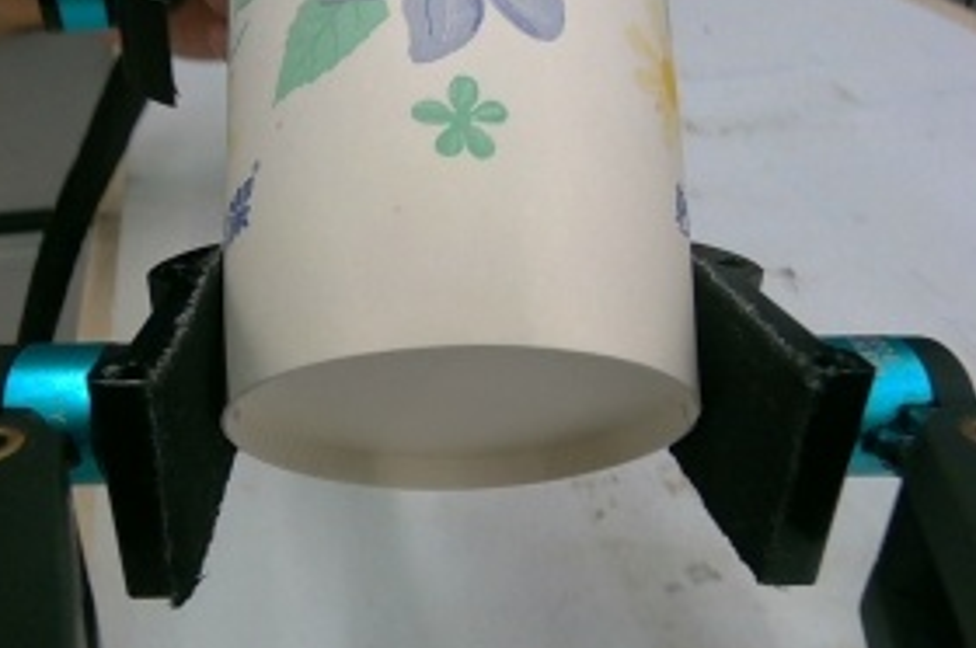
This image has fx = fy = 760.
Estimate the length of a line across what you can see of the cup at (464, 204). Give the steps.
Actual size ≈ 5.3 cm
Edges: (226, 206), (683, 203)
Size in pixels = √((683 - 226)² + (206 - 203)²) = 457 px
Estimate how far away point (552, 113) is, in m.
0.078
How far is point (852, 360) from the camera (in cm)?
7.5
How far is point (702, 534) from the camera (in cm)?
21.1
